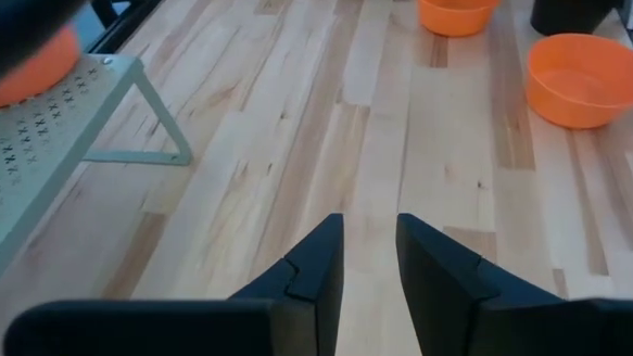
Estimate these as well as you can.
Lateral shift needed to align the end effector with the bowl at pixel (590, 79)? I need it in centimeters.
28.4 to the right
wrist view, how much up or down to line the jaws with the bowl at pixel (590, 79)? I need it in centimeters.
1.6 up
The bowl at pixel (590, 79): how far in front of the fingers, along the direction the hand points? I need it in centimeters. Leave out the unit.
32.8
